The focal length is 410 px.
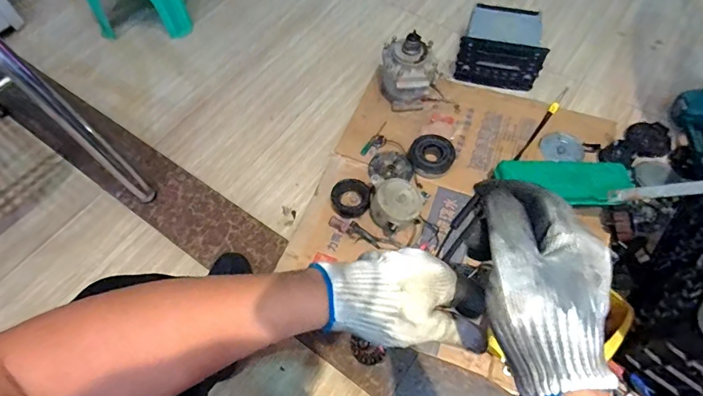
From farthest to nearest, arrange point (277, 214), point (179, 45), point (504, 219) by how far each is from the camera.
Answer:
point (179, 45) > point (277, 214) > point (504, 219)

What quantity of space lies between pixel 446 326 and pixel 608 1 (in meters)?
1.434

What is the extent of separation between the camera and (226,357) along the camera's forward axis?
0.311 meters

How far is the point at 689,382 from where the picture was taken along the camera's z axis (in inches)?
25.16

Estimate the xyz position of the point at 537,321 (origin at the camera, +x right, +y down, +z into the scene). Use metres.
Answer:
(0.108, 0.072, 0.242)

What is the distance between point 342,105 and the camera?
1.144 meters

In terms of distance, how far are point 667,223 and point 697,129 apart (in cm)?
29.3

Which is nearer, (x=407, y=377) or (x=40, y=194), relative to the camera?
(x=407, y=377)

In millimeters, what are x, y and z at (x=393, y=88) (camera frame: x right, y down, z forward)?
(105, -271, 1028)

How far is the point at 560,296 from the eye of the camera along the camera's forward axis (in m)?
0.239

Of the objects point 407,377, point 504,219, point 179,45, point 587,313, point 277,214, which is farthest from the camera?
point 179,45

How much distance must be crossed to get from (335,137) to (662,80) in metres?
0.912

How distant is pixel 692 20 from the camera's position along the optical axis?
1.256m

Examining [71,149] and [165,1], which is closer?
[71,149]

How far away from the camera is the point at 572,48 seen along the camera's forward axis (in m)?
1.217

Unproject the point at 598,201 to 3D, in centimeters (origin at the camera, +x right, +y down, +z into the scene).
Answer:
(51.7, 0.8, 86.7)

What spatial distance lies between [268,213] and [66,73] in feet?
2.553

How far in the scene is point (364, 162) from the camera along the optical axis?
1013mm

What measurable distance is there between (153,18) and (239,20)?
271mm

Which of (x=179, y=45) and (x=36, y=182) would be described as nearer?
(x=36, y=182)

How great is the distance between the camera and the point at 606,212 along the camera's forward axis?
2.957ft

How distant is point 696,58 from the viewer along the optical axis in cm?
118.4

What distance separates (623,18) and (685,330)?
108.6cm
